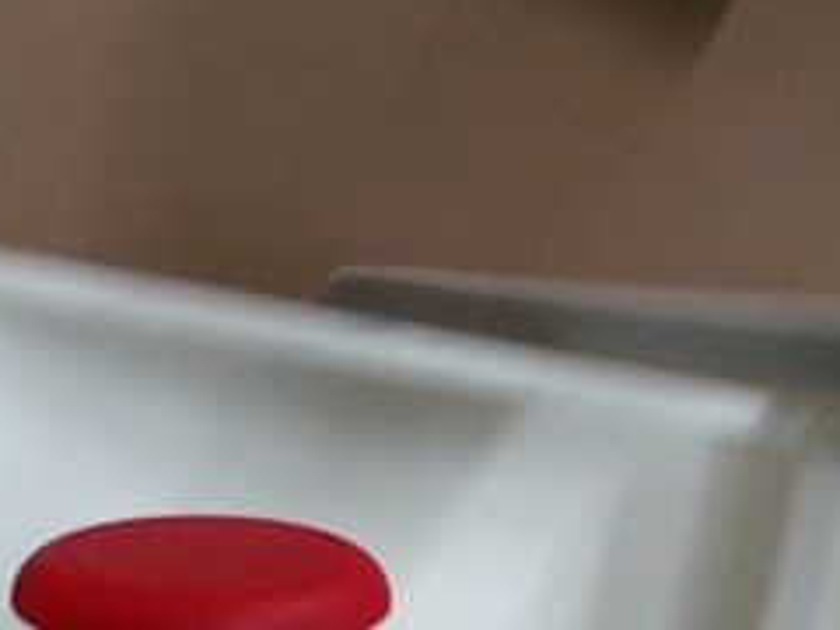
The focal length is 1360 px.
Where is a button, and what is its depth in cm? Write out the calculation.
Pixel: (201, 586)
Edges: (15, 610), (390, 610)
Size in pixels = 390 - 15 = 375 px
Physical size: about 3.7 cm
Distance = focal length * physical size / size in pixels = 1360 * 3.7 / 375 = 13.4 cm
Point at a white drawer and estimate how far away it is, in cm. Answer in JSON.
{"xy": [582, 512], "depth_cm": 25.8}
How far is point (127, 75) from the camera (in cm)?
37.3
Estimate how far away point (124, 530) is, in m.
0.149
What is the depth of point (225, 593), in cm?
13.2
